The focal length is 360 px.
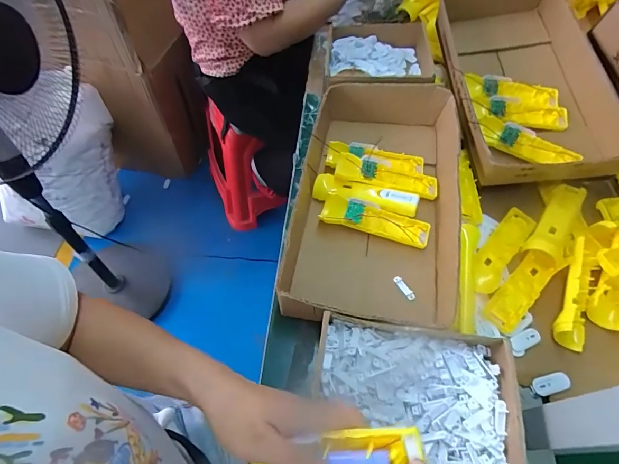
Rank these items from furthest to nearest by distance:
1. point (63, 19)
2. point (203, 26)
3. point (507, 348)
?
point (203, 26) > point (63, 19) > point (507, 348)

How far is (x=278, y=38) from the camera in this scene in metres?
0.835

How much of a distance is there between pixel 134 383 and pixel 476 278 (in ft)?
1.436

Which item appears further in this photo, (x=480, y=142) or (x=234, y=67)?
(x=234, y=67)

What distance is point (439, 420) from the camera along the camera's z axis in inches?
15.50

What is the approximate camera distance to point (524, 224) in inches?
21.71

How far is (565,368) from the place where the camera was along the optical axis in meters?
0.452

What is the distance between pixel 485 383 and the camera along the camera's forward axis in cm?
39.6

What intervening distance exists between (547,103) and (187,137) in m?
1.230

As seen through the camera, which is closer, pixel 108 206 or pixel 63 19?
pixel 63 19

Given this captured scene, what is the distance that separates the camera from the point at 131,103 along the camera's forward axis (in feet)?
4.256

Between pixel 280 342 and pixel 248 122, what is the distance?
0.837 m

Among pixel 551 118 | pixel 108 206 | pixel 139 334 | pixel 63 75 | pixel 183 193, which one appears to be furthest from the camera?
pixel 183 193

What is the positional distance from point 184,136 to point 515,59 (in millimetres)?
1173

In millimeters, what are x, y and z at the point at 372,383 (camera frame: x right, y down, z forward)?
(72, 174, 415)

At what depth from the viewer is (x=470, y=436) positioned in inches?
14.95

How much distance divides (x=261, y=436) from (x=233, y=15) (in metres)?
0.759

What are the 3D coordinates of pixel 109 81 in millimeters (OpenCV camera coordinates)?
(-679, -510, 1232)

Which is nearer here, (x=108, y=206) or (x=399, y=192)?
(x=399, y=192)

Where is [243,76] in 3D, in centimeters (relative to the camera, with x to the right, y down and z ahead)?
(-16.4, -38.7, 90.5)

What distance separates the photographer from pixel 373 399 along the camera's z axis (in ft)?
1.345

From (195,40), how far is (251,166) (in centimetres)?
44.5

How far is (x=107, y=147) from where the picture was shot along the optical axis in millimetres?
1301
